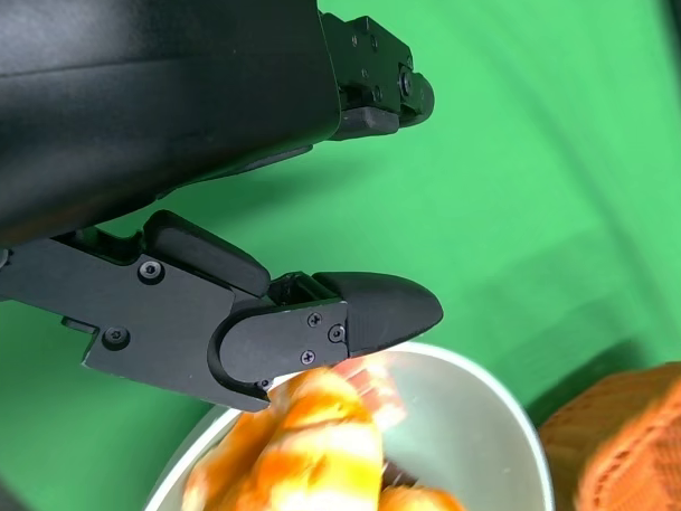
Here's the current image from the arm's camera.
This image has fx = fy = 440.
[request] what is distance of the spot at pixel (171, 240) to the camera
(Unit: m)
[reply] 0.107 m.
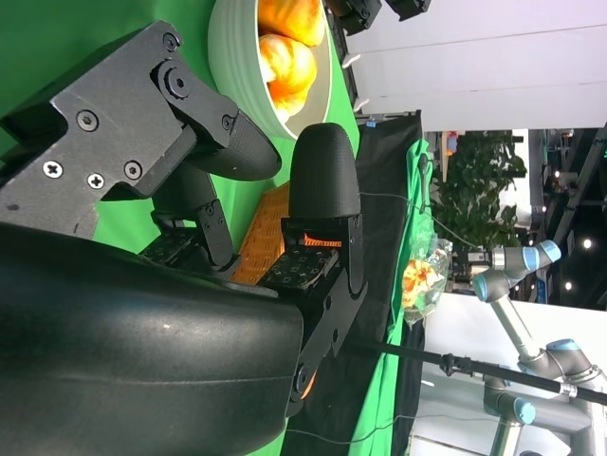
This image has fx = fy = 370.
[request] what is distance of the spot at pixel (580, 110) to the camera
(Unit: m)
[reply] 2.556 m.
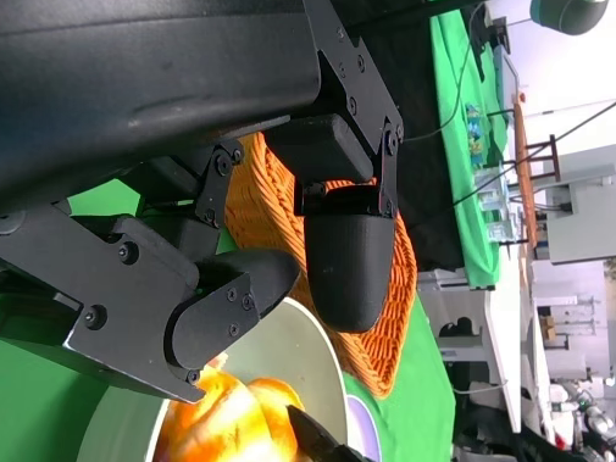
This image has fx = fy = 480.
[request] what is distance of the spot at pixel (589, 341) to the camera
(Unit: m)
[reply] 4.642 m.
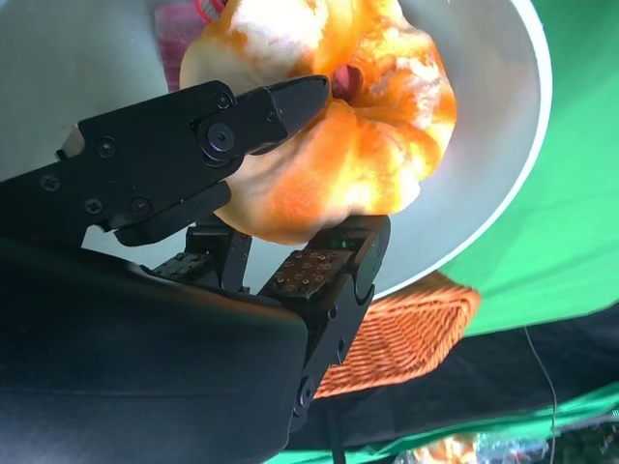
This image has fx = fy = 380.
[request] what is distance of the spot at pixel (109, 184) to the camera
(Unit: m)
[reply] 0.068 m.
